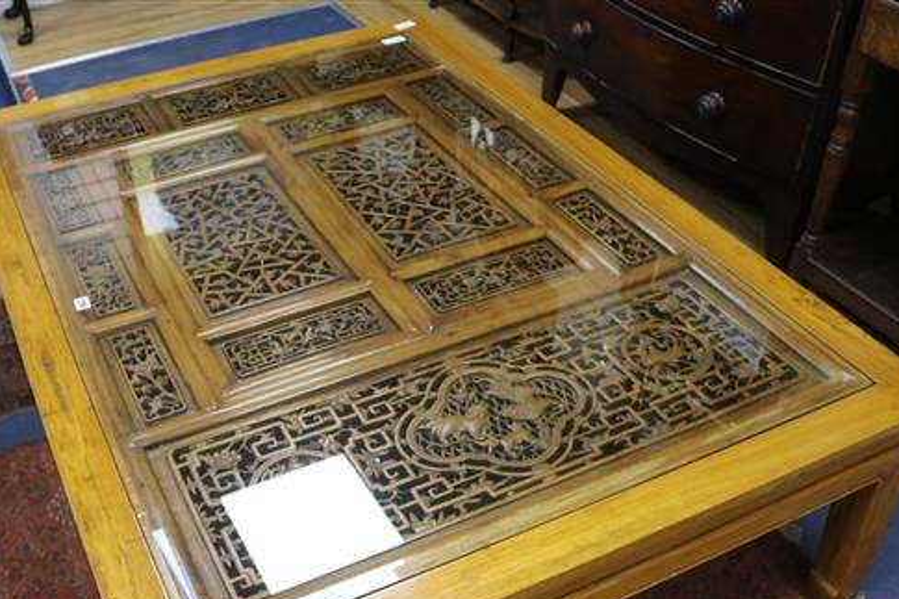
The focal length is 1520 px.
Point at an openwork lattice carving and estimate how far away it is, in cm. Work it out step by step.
Pixel: (503, 414)
Opposite edges: (191, 503), (786, 347)
Apparent span = sqrt((786 - 191)^2 + (503 - 347)^2) = 615 px
Physical span ≈ 74.0 cm
Depth = focal length * physical span / apparent span = 1520 * 74.0 / 615 = 182.9 cm
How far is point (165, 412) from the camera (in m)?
1.84
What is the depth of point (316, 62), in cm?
257.1
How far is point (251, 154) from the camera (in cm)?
231.6
